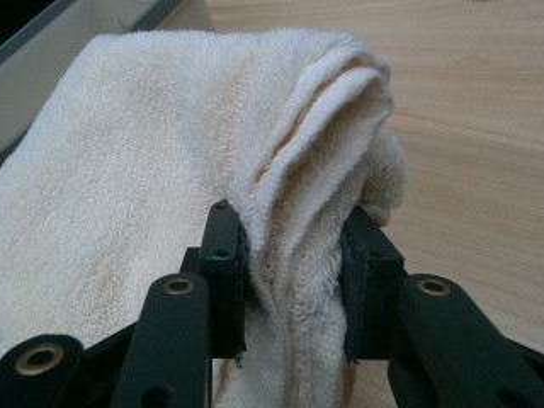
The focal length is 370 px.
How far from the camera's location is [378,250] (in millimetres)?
76

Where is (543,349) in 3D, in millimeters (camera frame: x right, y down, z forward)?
(111, 60, 158)

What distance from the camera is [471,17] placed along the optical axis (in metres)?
0.292

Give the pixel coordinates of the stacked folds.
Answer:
(300,255)

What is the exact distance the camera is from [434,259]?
0.193 m

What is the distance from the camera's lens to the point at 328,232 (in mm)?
87

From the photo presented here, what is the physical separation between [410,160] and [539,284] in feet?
0.310

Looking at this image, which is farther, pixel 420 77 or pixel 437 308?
pixel 420 77

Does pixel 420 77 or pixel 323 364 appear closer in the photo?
pixel 323 364

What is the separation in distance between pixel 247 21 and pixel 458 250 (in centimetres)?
33.8

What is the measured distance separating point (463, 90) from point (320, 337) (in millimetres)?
229

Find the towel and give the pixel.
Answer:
(147, 170)

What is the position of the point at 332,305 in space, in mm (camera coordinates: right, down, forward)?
(14, 23, 85)

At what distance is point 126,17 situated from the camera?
16.87 inches

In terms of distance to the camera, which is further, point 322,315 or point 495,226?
point 495,226

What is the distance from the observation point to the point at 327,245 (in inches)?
3.42

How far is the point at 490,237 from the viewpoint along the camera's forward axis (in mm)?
191

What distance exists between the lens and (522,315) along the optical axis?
16.7cm

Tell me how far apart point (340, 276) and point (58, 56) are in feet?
1.459
